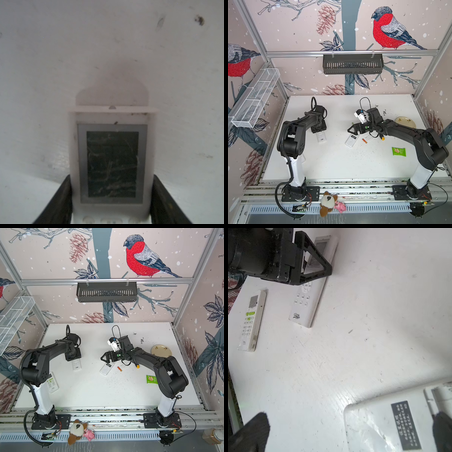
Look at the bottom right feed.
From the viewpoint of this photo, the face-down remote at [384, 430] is 0.170 m away.
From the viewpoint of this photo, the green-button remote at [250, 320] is 0.401 m away.
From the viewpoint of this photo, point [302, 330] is 0.304 m away.
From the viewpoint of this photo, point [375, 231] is 0.235 m away.
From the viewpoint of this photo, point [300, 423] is 0.269 m away.
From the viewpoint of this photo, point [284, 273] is 0.216 m away.
